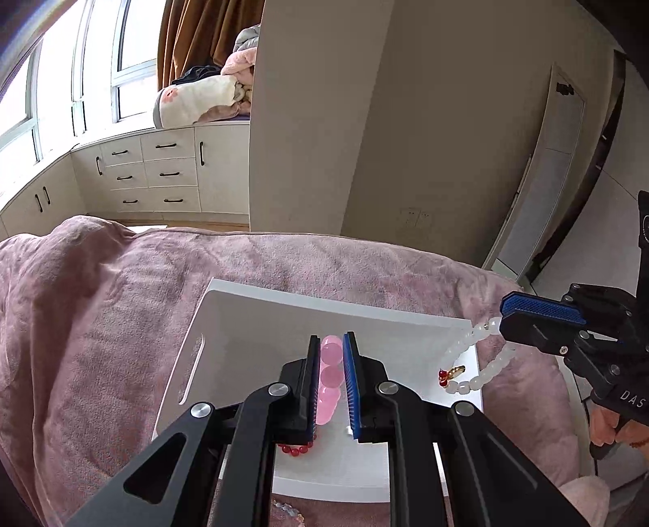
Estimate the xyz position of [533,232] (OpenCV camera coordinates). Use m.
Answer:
(1.136, -0.260, 1.003)

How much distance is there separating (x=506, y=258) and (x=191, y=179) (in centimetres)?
182.0

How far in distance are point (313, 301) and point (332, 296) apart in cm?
12.4

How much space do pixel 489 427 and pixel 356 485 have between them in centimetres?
23.9

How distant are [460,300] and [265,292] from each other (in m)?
0.358

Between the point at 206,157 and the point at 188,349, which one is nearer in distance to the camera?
the point at 188,349

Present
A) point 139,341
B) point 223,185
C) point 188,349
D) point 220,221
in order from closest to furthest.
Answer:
1. point 188,349
2. point 139,341
3. point 223,185
4. point 220,221

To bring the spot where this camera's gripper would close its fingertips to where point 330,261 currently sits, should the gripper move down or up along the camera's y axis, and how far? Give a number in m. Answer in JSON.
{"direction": "up", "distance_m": 0.065}

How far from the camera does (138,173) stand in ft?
3.456

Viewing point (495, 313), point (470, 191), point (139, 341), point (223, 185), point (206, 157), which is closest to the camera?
point (139, 341)

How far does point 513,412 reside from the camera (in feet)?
0.866

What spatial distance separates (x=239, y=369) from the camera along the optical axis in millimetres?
284

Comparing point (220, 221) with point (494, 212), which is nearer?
point (494, 212)

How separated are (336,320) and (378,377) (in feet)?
0.509

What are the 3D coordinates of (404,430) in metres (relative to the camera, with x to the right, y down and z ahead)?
(0.022, 0.044, 0.060)

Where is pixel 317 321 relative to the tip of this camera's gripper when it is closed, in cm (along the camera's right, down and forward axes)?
(-0.9, 0.8, 12.0)

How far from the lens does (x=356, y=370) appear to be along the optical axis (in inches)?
3.62

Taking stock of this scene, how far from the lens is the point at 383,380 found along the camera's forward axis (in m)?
0.088

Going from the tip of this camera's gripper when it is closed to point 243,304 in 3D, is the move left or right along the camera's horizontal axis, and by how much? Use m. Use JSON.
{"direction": "left", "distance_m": 0.087}

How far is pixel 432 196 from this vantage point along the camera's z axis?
3.293ft

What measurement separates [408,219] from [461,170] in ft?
1.135

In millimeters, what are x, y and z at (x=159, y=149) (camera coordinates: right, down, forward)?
(-898, -700, 976)

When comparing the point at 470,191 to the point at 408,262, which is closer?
the point at 408,262

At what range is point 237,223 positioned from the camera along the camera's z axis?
138.3cm

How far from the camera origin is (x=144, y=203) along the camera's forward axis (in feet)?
3.970

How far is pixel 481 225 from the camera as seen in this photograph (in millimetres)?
1106

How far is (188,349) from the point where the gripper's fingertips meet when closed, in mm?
156
